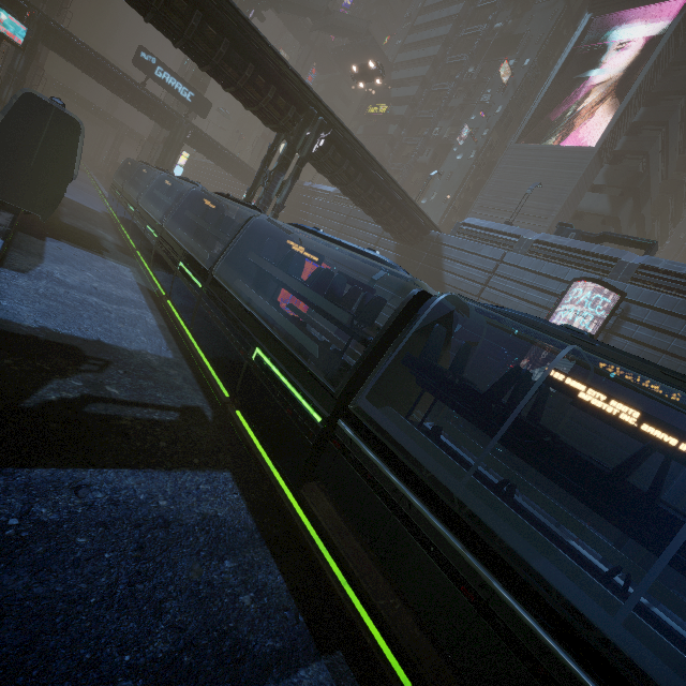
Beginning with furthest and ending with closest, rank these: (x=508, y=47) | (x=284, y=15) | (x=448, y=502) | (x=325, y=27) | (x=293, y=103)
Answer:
(x=284, y=15) > (x=325, y=27) > (x=508, y=47) > (x=293, y=103) > (x=448, y=502)

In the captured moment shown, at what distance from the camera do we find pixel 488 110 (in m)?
43.8

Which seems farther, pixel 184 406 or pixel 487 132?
pixel 487 132

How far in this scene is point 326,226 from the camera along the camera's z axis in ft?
126

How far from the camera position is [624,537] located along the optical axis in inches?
284

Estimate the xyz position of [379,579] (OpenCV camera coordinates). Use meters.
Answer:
(0.70, 4.48, 6.50)

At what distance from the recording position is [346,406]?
22.7 ft

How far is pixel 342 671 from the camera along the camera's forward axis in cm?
533

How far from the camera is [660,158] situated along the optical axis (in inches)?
1378

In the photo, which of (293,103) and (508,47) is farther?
(508,47)

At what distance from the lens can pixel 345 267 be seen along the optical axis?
34.7 metres

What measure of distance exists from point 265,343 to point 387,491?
4.97 m

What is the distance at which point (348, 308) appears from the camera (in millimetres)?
10180

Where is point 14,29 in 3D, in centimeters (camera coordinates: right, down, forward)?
(-2414, -2304, 2520)

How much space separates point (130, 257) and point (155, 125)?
151 feet

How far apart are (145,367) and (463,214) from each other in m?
42.9

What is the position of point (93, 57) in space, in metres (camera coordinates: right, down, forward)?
(-24.45, -28.03, 33.66)

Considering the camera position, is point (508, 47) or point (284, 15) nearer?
point (508, 47)

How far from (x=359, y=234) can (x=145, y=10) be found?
877 inches

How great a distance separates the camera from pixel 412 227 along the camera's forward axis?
27.2 meters

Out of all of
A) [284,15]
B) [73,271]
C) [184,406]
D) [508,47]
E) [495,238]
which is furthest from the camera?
[284,15]

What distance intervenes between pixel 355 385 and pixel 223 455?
14.2ft

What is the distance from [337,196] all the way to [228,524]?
38442mm
